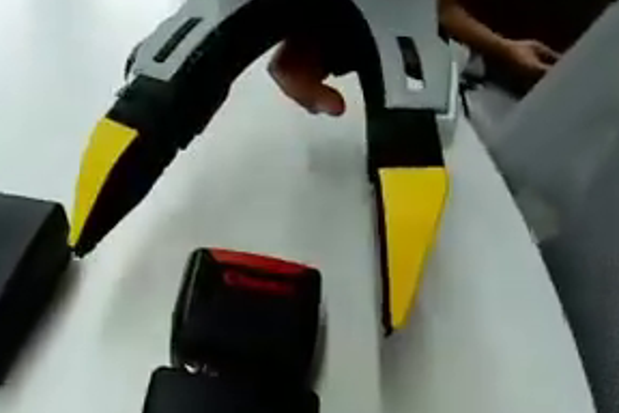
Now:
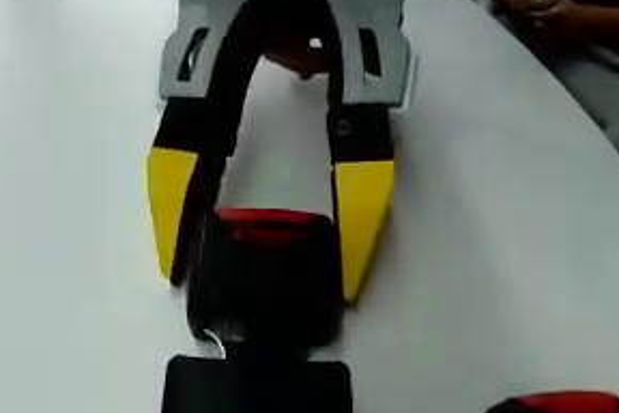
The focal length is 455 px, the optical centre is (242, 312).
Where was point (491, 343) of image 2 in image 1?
[237, 240]
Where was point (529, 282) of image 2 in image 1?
[305, 211]
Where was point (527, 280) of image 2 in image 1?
[303, 209]
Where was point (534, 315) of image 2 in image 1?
[295, 231]
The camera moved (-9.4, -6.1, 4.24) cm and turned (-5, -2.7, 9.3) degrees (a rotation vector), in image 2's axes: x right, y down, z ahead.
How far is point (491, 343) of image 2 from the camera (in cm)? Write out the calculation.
In image 1: (237, 240)
Lens distortion: too large to triangulate
Estimated depth ≈ 15.5 cm
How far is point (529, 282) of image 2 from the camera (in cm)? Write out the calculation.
In image 1: (305, 211)
Lens distortion: too large to triangulate
Estimated depth ≈ 17.0 cm
